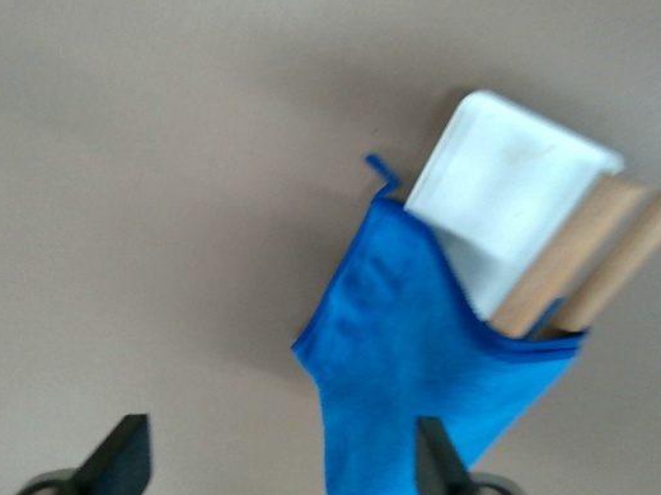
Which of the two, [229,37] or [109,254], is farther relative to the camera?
[109,254]

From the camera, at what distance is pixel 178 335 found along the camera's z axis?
1.262 ft

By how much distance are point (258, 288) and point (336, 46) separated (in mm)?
175

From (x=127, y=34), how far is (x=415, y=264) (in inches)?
8.81

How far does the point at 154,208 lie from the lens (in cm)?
34.4

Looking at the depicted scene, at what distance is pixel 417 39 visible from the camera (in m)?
0.30

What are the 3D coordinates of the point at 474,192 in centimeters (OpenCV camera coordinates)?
(9.4, -3.6, 32.7)

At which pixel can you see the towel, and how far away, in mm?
(422, 373), 255 mm

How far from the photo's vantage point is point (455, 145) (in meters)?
0.32

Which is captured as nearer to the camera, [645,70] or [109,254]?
[645,70]

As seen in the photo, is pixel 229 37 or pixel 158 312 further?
pixel 158 312

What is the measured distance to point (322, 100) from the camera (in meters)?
0.31

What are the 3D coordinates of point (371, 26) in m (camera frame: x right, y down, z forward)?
(0.024, -0.130, 0.294)

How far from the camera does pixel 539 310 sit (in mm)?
220

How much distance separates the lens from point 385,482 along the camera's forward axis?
0.26m

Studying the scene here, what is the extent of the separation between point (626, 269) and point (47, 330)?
0.40 metres

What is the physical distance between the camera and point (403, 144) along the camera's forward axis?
1.050ft

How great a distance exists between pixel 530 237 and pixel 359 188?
12.0cm
